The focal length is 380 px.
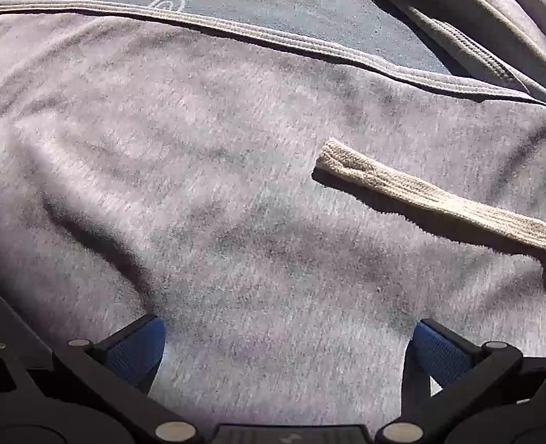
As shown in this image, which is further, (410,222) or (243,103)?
(243,103)

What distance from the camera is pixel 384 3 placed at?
229 millimetres

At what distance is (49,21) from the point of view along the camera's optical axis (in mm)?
220

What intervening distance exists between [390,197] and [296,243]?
0.154ft

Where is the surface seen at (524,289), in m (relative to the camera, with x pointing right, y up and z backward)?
(0.113, -0.030, -0.144)

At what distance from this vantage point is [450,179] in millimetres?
166

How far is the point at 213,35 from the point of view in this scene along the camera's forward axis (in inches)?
8.06

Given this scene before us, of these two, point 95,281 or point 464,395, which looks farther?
point 95,281

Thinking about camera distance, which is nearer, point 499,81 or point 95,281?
point 95,281

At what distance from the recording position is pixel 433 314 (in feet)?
0.47

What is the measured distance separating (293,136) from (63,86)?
0.14 m

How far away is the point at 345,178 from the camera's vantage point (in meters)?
0.17

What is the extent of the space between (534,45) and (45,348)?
1.141 feet

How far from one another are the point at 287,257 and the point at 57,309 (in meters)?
0.10

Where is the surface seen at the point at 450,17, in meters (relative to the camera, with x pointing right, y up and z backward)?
(0.124, 0.146, -0.223)

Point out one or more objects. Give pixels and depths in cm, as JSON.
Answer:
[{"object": "drawstring", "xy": [458, 207], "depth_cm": 15.8}]

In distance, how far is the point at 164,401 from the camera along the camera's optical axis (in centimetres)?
13.2

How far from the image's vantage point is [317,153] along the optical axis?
173 millimetres
